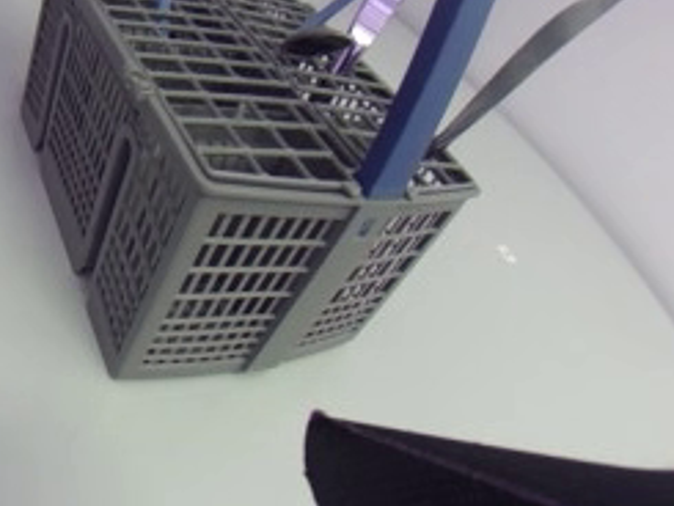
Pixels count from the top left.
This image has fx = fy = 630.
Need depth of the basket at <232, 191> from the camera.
190 millimetres.
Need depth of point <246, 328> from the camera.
264 millimetres.
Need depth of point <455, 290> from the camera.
449 millimetres.
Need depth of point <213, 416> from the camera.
273 millimetres.
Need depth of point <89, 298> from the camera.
270 millimetres.
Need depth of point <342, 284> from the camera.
273 millimetres.
